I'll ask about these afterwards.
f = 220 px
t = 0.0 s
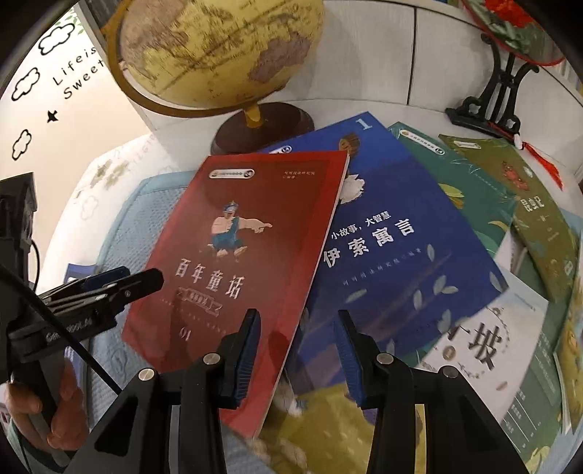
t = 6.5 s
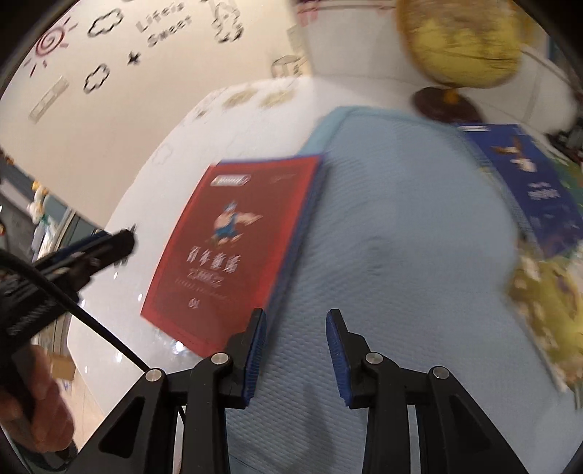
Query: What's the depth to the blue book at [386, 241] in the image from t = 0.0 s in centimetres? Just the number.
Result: 14.3
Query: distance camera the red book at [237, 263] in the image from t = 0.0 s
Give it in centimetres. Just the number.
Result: 15.9
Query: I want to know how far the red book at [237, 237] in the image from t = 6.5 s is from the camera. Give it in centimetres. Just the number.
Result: 21.3
